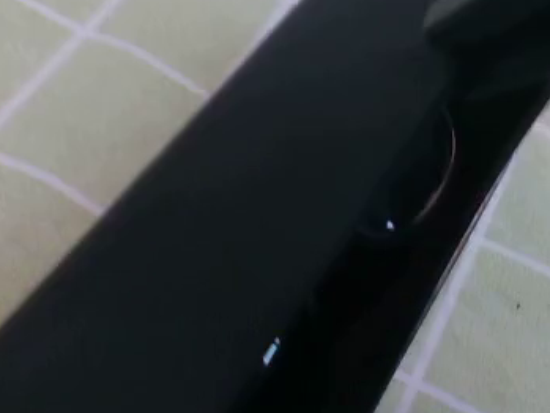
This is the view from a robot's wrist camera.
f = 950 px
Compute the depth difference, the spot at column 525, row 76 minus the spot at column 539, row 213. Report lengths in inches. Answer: -4.4
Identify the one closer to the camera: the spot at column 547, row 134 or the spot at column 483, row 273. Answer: spot at column 483, row 273
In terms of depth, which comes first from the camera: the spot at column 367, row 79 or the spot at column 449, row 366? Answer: spot at column 367, row 79
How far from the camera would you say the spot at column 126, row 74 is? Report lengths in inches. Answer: 9.9
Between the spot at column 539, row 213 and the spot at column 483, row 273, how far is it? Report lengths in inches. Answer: 1.2
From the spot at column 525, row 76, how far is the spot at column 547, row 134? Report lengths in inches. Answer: 5.4
